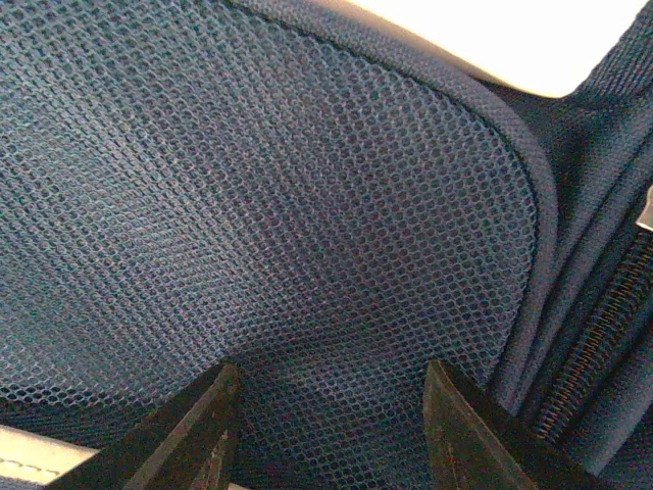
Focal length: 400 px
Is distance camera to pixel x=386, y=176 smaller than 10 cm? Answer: yes
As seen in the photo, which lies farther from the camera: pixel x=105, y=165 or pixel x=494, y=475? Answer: pixel x=105, y=165
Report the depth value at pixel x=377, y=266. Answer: 9.0 cm
